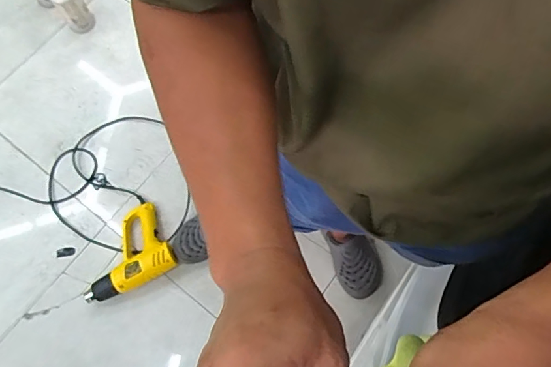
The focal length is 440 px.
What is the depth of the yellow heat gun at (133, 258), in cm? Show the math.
Endpoints: (84, 295), (176, 258)
Actual size ≈ 27.0 cm
Size in pixels = √((176 - 84)² + (295 - 258)²) = 99 px
Distance = focal length × actual size / size in pixels = 440 × 27.0 / 99 = 120.0 cm
